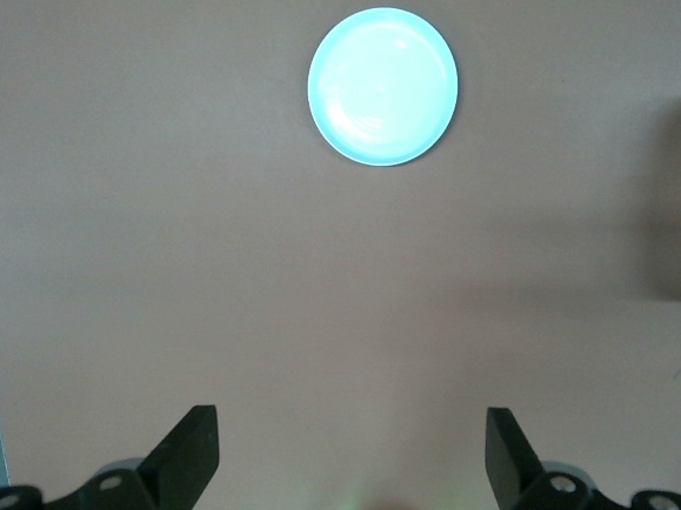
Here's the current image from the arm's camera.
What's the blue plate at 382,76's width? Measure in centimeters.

18.3 centimeters.

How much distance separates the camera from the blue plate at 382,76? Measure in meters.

0.567 meters.

